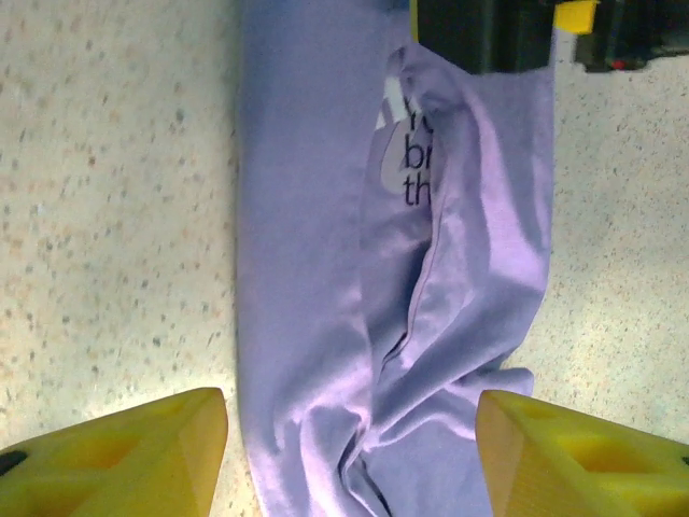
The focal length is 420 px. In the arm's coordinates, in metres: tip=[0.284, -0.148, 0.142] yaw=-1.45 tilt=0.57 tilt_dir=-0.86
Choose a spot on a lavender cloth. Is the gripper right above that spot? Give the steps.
Lavender cloth: at (395, 178)
Spot straight below the gripper: (226, 288)
Offset right in the picture ≈ 0.088 m
Offset up in the picture ≈ 0.054 m
Picture right, in the arm's axes = (cos(yaw), sin(yaw)) = (cos(-1.45), sin(-1.45)) = (0.121, -0.993)
Picture up, in the arm's axes = (-sin(yaw), cos(yaw)) = (0.993, 0.121)
Move = offset right × picture right + offset up × picture up = 0.088 × (0.121, -0.993) + 0.054 × (0.993, 0.121) = (0.064, -0.081) m
Goal = tip + move = (0.284, -0.148) + (0.064, -0.081) = (0.348, -0.229) m
Distance to move = √(0.064² + (-0.081)²) = 0.103 m
Lined up (within 0.02 m)? 0.103 ≥ 0.02, so no
